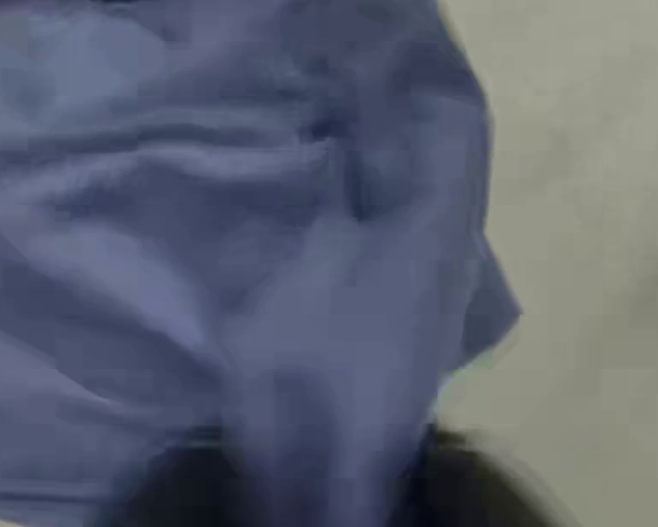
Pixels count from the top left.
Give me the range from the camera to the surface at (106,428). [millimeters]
93 mm.

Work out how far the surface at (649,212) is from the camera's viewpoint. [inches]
5.9 in.

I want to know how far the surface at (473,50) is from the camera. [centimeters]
20.7 cm.

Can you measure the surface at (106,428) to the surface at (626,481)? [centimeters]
12.3 cm.

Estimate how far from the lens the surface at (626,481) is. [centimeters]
10.1 cm.

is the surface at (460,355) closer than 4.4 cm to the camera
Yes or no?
No.

